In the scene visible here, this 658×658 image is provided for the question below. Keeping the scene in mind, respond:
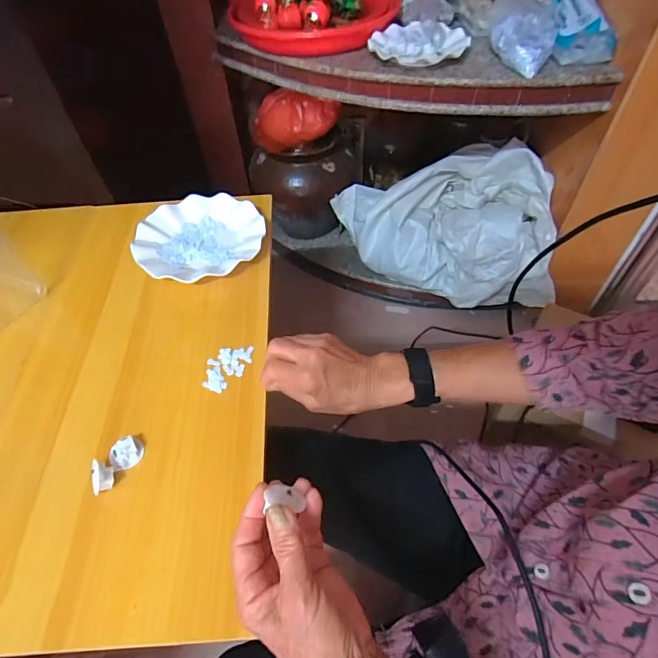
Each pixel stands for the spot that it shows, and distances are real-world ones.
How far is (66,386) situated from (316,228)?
0.863 m

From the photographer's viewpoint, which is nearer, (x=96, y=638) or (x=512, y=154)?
(x=96, y=638)

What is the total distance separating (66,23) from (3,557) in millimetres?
1065

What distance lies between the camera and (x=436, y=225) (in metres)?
1.090

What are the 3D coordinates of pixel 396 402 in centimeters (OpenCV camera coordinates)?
(6.8, 7.5, 42.7)

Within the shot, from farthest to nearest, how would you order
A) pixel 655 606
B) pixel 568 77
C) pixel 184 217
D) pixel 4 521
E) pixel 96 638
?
pixel 568 77 > pixel 184 217 > pixel 4 521 > pixel 96 638 > pixel 655 606

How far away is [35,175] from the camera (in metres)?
0.672

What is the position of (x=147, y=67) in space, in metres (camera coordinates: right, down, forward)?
(-0.446, -0.642, 1.044)

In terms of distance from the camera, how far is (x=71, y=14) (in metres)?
0.927

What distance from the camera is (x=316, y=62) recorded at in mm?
831

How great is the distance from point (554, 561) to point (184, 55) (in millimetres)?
1219

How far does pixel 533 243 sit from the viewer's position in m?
0.965

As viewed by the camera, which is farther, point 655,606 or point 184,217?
point 184,217

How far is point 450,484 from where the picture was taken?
1.589ft

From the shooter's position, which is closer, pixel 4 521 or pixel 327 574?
pixel 327 574

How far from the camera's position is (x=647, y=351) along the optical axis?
339 mm

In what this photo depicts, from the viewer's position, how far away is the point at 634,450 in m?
0.621

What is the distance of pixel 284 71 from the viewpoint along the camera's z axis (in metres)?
0.886

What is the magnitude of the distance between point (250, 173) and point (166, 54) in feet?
1.081

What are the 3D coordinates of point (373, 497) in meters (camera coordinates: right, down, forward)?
(0.055, 0.205, 0.516)

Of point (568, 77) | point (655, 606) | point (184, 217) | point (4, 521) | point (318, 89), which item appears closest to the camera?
point (655, 606)

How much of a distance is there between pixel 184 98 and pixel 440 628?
1.227m

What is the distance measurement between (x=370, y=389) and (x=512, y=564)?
0.198 meters
